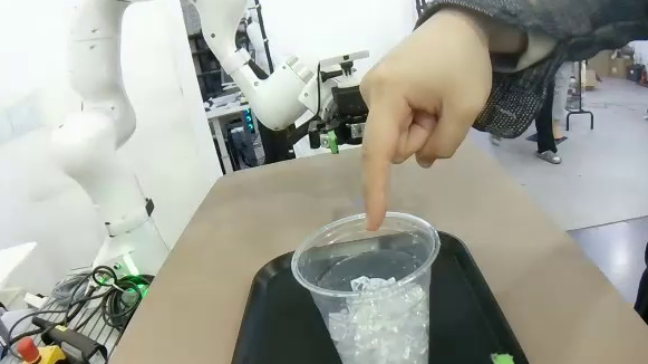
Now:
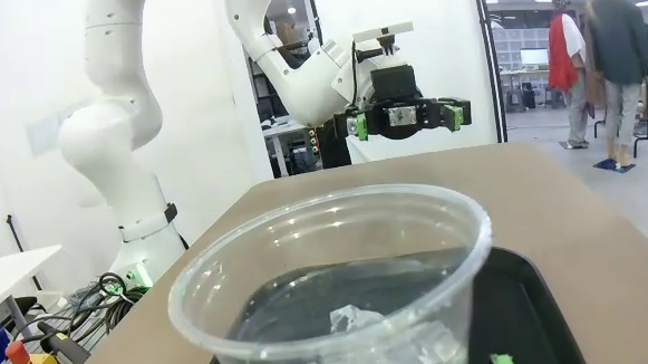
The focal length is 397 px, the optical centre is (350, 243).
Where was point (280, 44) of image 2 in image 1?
[248, 57]
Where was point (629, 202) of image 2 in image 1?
[559, 173]
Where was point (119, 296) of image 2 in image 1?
[111, 286]
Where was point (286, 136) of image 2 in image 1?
[225, 118]
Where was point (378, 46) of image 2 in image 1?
[339, 68]
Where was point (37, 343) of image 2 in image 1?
[38, 337]
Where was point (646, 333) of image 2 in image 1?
[544, 289]
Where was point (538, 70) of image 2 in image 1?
hidden
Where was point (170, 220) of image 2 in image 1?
[149, 214]
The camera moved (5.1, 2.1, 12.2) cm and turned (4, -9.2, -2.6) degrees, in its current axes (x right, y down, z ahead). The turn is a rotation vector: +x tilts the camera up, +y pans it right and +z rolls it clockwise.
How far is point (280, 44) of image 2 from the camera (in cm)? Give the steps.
Match in image 1: (248, 57)
Lens distortion: too large to triangulate
Estimated depth ≈ 56.4 cm
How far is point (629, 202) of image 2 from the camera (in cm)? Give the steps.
Match in image 1: (559, 173)
Lens distortion: too large to triangulate
Estimated depth ≈ 232.1 cm
